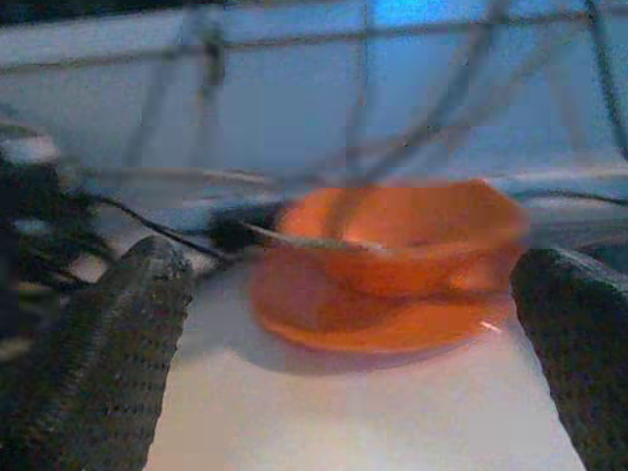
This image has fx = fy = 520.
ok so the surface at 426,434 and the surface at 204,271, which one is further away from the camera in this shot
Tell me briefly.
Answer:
The surface at 204,271 is more distant.
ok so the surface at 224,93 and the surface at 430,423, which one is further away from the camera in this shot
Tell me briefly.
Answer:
The surface at 224,93 is more distant.
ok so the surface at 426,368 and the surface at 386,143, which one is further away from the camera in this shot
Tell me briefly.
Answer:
The surface at 386,143 is more distant.
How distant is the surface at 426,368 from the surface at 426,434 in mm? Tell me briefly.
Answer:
Around 59 mm, point to point.
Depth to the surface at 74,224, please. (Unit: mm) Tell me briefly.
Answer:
Somewhere near 521 mm.
